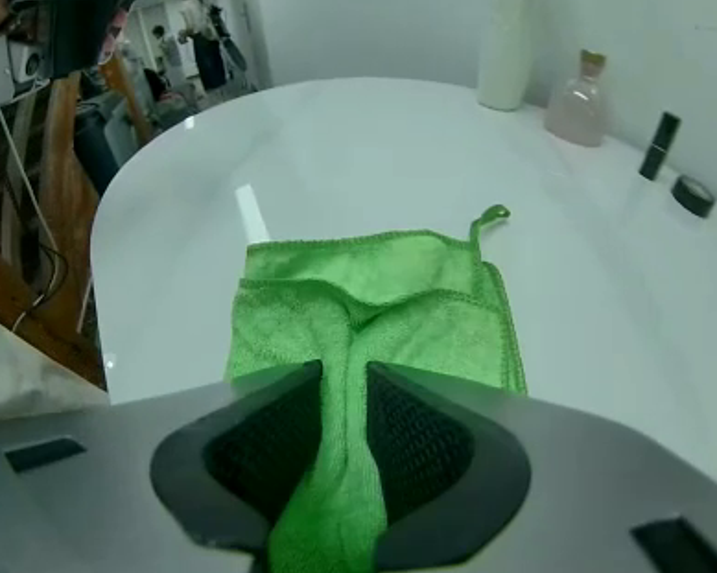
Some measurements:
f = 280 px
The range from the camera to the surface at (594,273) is 15 cm.
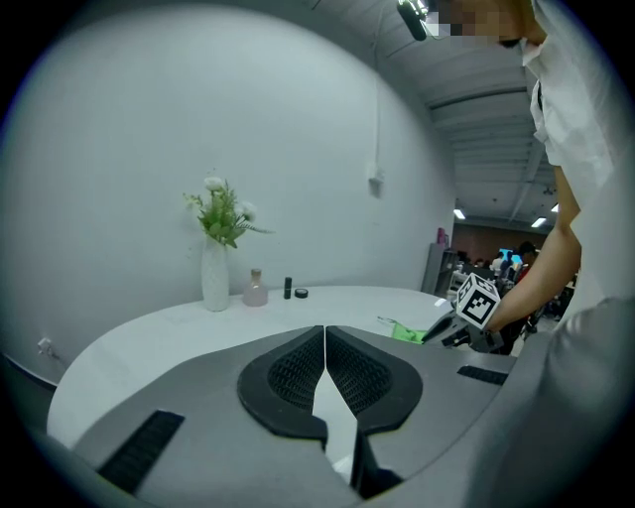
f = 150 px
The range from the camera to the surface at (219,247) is 33 cm.
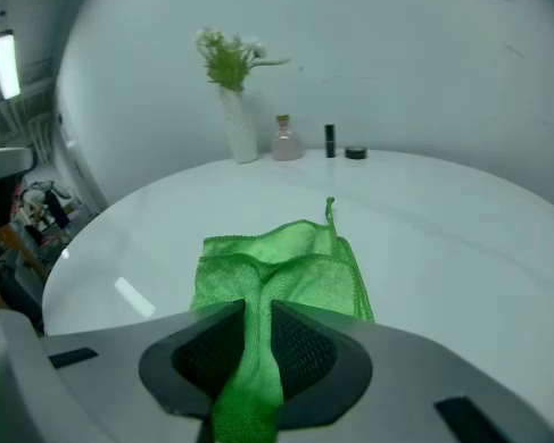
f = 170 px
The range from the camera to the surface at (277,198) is 25 cm.
